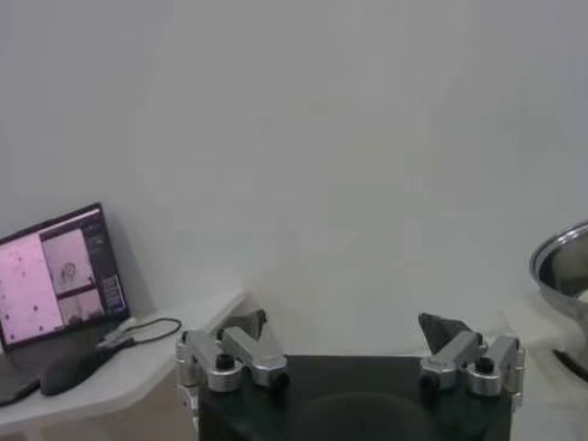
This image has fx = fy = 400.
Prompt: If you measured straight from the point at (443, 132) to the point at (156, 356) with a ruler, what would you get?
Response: roughly 56.0 centimetres

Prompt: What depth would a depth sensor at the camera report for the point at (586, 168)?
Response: roughly 58.0 centimetres

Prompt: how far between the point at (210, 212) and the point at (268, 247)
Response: roughly 13.6 centimetres

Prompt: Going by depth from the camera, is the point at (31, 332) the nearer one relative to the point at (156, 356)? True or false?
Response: false

